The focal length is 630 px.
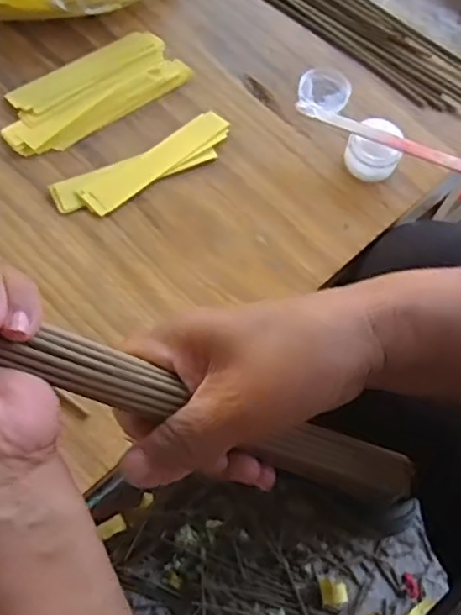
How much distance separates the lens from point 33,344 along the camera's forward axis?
226mm

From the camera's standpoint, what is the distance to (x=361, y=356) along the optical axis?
9.63 inches

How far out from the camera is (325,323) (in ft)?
0.81

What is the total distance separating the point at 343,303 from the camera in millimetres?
257

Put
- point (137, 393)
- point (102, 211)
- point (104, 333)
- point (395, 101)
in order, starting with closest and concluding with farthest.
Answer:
point (137, 393) < point (104, 333) < point (102, 211) < point (395, 101)

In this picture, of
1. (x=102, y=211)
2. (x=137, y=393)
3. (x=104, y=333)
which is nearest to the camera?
(x=137, y=393)

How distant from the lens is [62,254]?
1.328 ft

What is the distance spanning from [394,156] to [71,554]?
33.3 cm

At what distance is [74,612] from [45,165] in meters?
0.31

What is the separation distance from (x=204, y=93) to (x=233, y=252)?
133mm

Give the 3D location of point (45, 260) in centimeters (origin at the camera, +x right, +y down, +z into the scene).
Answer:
(-11.7, -2.9, 40.1)

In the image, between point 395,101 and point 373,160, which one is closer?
point 373,160

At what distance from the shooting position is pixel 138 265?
40.7 cm

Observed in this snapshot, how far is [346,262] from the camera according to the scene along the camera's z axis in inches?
16.57

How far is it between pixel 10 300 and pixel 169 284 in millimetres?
187

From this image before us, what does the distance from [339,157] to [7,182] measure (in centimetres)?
22.9

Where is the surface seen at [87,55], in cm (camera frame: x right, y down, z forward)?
(-10.5, -18.3, 47.6)

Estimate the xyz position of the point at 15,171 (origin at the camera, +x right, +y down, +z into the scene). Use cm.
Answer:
(-14.5, -9.0, 42.8)

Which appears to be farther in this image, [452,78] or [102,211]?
[452,78]

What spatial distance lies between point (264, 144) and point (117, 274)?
146 mm

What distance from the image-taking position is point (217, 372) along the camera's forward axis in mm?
245

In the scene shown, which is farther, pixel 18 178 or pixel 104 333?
pixel 18 178

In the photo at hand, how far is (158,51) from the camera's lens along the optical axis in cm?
48.2
